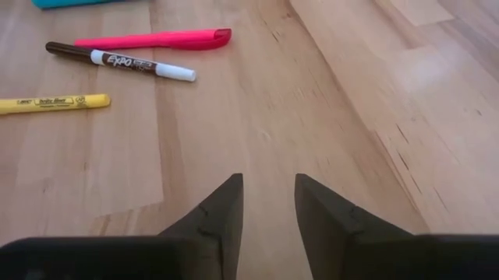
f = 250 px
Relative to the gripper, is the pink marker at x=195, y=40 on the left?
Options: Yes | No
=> Yes
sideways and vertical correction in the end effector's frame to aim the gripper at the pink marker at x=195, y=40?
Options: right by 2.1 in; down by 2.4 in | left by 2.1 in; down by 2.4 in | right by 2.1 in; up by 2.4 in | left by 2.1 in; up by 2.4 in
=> left by 2.1 in; up by 2.4 in
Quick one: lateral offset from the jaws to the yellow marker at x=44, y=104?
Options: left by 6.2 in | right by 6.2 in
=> left by 6.2 in
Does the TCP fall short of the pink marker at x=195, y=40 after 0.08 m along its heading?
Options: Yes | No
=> Yes
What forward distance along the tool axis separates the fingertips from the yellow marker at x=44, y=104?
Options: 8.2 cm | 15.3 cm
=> 8.2 cm
